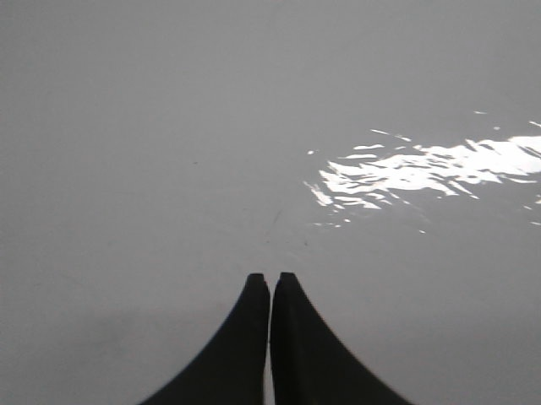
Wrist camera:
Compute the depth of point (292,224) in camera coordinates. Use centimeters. 21.8 centimeters or so.
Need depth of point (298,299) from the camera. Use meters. Roughly 0.098 meters.
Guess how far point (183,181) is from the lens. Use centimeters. Estimated at 23.8 centimeters.
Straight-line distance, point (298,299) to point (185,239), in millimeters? About 135 millimeters, straight-line.
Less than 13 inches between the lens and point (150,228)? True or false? True
